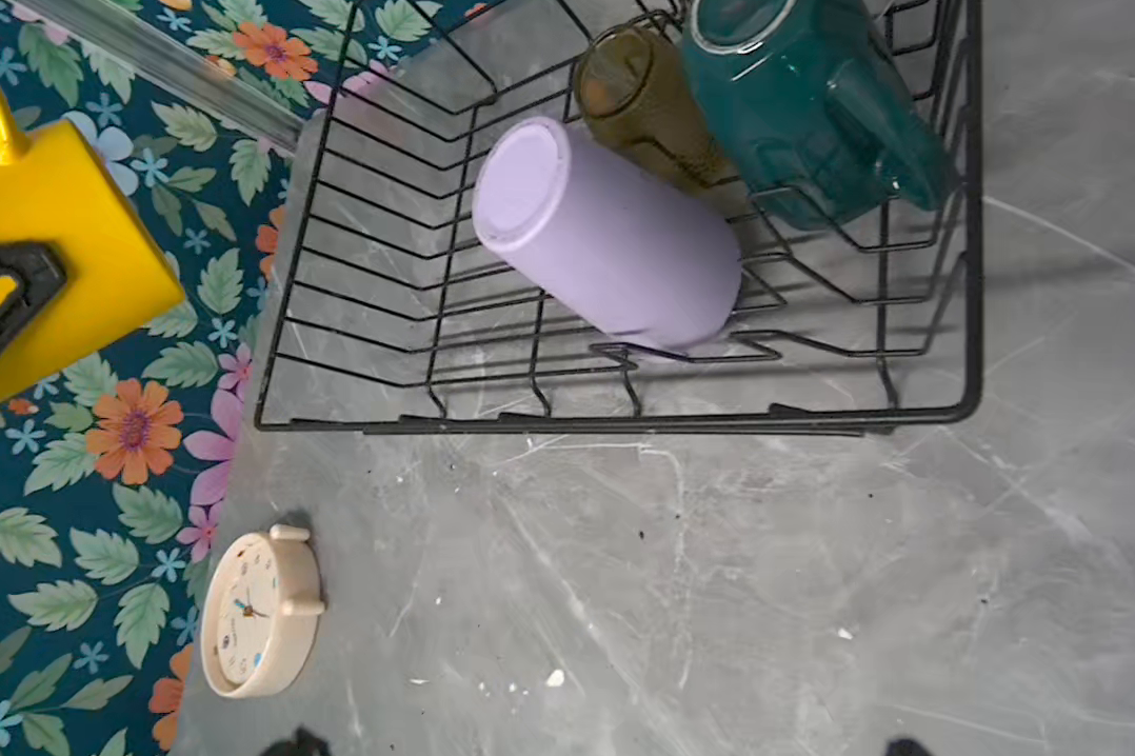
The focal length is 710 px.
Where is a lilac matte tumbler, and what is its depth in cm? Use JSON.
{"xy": [634, 254], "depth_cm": 32.3}
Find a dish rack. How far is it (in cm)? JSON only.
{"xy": [416, 333], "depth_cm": 60.2}
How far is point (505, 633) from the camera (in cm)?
45.6
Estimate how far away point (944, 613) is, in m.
0.305
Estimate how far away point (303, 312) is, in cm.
73.7
